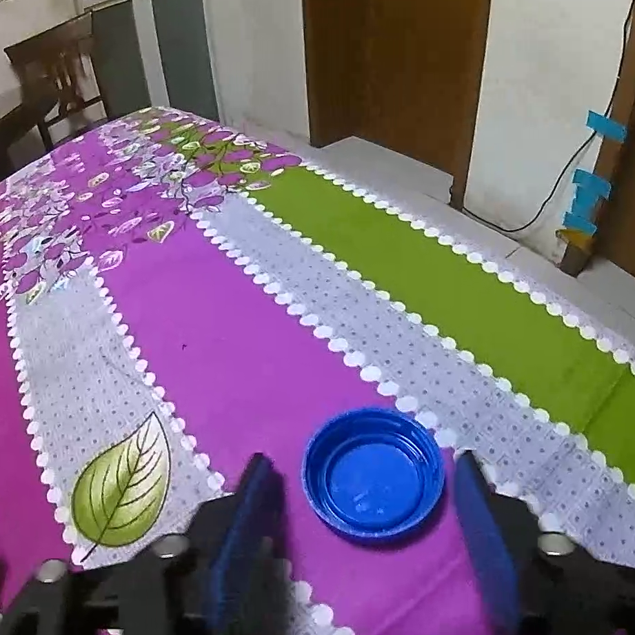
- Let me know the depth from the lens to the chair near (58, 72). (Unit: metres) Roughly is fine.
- About 1.11 m.
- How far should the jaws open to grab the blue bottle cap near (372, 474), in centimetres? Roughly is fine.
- About 4 cm.
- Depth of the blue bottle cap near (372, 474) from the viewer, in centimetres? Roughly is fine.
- About 12 cm.
